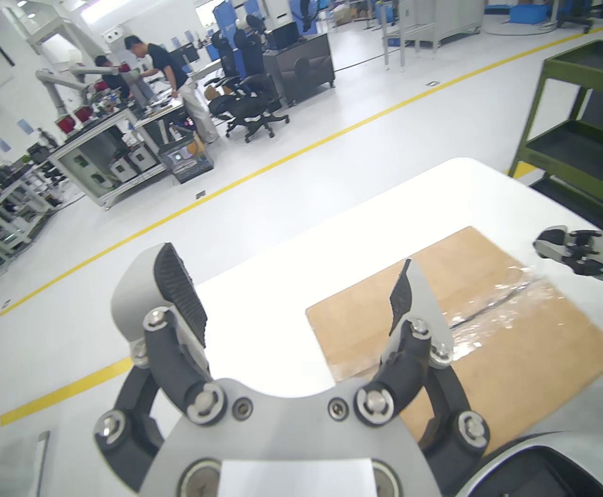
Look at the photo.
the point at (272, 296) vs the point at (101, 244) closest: the point at (272, 296)
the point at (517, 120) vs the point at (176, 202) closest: the point at (517, 120)
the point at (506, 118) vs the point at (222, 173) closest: the point at (506, 118)
